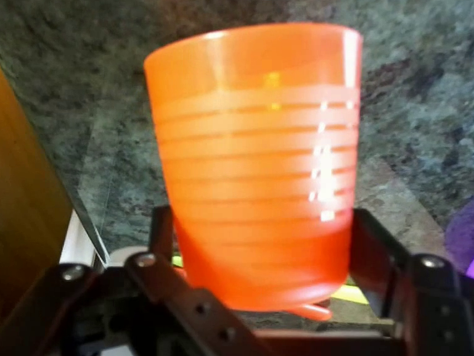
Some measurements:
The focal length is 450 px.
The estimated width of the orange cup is 62mm.
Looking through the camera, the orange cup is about 123mm away.
